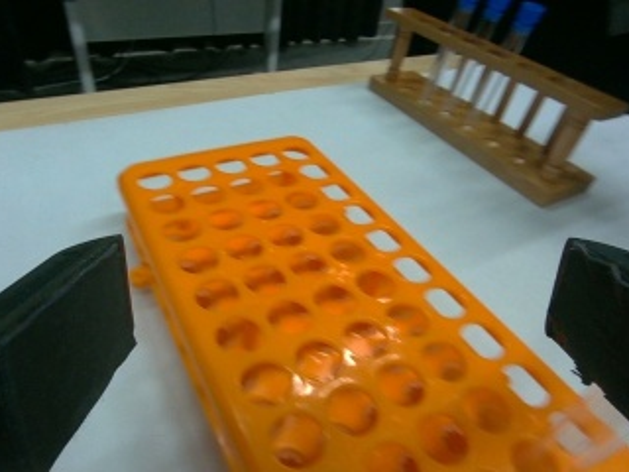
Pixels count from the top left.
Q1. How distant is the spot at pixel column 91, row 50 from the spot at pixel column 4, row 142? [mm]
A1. 1894 mm

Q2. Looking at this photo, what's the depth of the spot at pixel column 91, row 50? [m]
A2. 1.875 m

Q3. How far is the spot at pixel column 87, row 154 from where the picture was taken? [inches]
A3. 12.7 in

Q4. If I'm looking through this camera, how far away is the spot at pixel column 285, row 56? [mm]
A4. 2309 mm

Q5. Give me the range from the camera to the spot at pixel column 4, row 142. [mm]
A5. 320 mm

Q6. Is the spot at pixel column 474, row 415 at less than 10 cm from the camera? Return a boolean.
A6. false

